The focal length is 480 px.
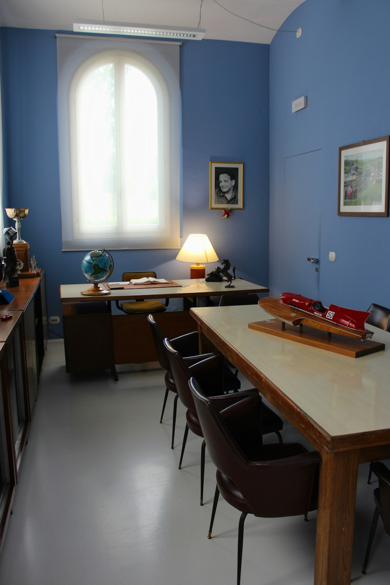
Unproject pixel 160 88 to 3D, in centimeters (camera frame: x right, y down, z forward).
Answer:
(-40, -236, 554)

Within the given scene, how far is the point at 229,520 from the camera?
2203mm

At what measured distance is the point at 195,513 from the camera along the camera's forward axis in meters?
2.28

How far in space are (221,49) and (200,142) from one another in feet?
3.59

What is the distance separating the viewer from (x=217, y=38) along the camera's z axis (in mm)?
5559

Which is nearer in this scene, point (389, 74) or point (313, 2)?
point (389, 74)

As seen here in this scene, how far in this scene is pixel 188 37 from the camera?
184 inches

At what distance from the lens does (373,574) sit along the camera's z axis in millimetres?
1853

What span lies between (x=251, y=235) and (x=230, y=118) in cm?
143

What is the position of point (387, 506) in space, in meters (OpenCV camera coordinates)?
(0.62, 0.69, 1.53)

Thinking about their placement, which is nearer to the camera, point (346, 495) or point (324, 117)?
point (346, 495)

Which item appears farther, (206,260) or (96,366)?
(206,260)

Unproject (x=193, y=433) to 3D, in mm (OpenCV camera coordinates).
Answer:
(-9, 911, 3080)

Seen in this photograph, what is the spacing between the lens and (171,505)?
2346 mm

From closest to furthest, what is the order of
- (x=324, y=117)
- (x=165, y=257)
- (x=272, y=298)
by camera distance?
1. (x=272, y=298)
2. (x=324, y=117)
3. (x=165, y=257)

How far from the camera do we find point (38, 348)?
163 inches

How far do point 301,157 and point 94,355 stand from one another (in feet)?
9.74

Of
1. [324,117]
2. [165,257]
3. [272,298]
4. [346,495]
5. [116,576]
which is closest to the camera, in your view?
[346,495]

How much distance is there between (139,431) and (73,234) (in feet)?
9.83

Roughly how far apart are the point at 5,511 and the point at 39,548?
25cm

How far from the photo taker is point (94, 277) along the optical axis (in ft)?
13.5

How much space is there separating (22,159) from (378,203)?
371 centimetres

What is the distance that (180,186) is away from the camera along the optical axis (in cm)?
575
